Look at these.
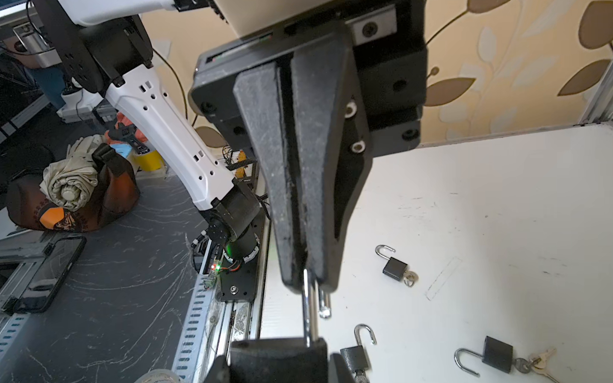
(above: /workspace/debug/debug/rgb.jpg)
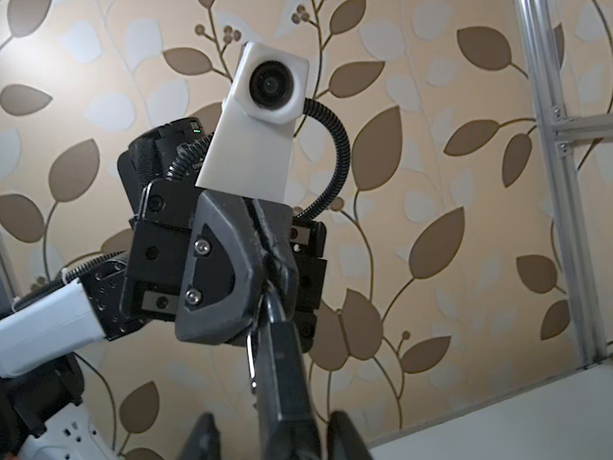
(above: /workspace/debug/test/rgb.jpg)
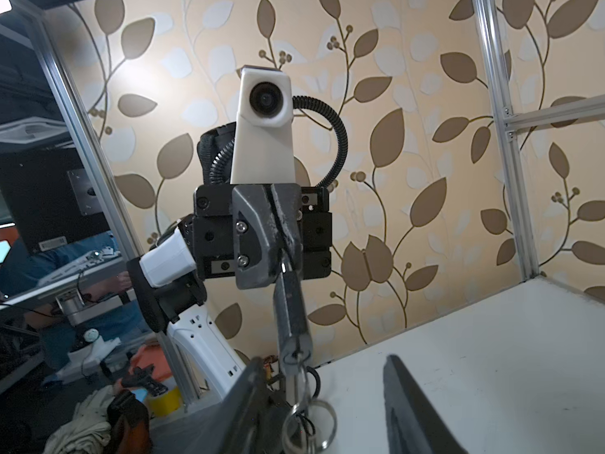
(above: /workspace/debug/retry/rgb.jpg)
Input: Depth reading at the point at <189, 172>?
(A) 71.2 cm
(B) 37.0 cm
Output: A
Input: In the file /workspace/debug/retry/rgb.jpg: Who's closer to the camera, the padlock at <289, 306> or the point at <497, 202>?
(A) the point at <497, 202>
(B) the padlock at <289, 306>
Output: B
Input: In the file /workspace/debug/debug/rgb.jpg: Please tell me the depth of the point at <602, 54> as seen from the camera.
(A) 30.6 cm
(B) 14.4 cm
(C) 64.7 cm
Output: C
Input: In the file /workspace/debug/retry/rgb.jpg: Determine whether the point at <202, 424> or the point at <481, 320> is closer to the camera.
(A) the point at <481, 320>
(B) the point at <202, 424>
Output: B
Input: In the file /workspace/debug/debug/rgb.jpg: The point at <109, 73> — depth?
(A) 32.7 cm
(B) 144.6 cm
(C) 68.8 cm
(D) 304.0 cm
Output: A
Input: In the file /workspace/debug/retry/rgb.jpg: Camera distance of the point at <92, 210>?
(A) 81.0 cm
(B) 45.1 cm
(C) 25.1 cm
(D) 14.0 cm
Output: A
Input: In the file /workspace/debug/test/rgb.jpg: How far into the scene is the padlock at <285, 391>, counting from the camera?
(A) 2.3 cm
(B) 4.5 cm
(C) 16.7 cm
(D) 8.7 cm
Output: D
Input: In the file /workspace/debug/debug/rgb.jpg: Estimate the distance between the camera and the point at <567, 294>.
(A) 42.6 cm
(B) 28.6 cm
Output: A
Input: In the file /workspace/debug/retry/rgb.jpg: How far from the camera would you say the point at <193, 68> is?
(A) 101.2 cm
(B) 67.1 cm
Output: B
